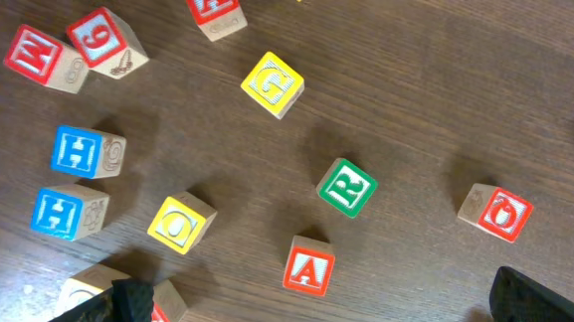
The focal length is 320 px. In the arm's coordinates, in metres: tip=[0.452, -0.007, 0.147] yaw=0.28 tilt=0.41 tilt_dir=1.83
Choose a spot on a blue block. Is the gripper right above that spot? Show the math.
Blue block: at (78, 142)
Spot straight below the gripper: (307, 214)
Gap right in the image ≈ -0.153 m
Gap up in the image ≈ 0.050 m
Image right, in the arm's axes = (cos(yaw), sin(yaw)) = (cos(0.28), sin(0.28)) = (0.961, 0.276)
Image up, in the arm's axes = (-sin(yaw), cos(yaw)) = (-0.276, 0.961)
Move = gap right × image right + gap up × image up = -0.153 × (0.961, 0.276) + 0.050 × (-0.276, 0.961) = (-0.161, 0.006) m
Target = tip + move = (0.452, -0.007) + (-0.161, 0.006) = (0.291, -0.001) m
Distance to move = √((-0.161)² + 0.006²) = 0.161 m
Lined up (within 0.02 m)? 0.161 ≥ 0.02, so no
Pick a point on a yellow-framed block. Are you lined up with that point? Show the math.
Yellow-framed block: at (184, 218)
Spot straight below the gripper: (307, 214)
Gap right in the image ≈ -0.083 m
Gap up in the image ≈ 0.001 m
Image right, in the arm's axes = (cos(yaw), sin(yaw)) = (cos(0.28), sin(0.28)) = (0.961, 0.276)
Image up, in the arm's axes = (-sin(yaw), cos(yaw)) = (-0.276, 0.961)
Move = gap right × image right + gap up × image up = -0.083 × (0.961, 0.276) + 0.001 × (-0.276, 0.961) = (-0.080, -0.022) m
Target = tip + move = (0.452, -0.007) + (-0.080, -0.022) = (0.372, -0.029) m
Distance to move = √((-0.080)² + (-0.022)²) = 0.083 m
Lined up (within 0.02 m)? 0.083 ≥ 0.02, so no
